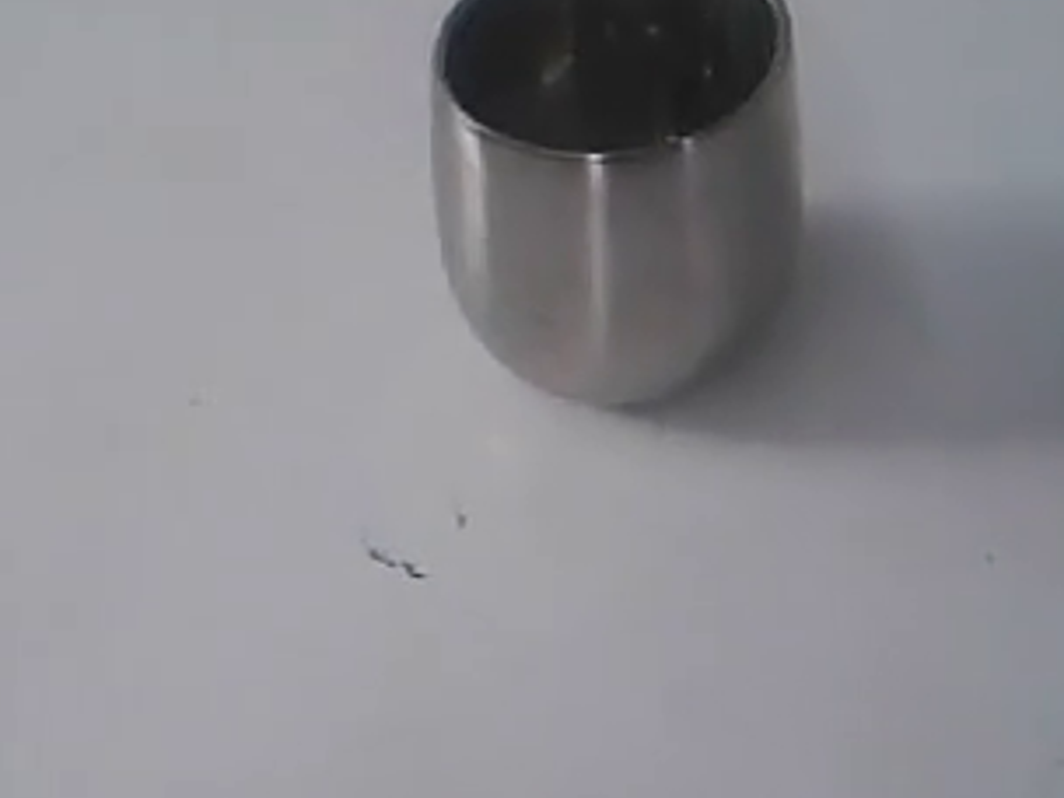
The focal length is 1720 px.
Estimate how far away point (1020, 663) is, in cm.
31.5
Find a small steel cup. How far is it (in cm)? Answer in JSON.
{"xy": [617, 99], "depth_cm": 37.0}
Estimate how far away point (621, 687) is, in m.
0.32
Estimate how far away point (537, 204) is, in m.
0.32
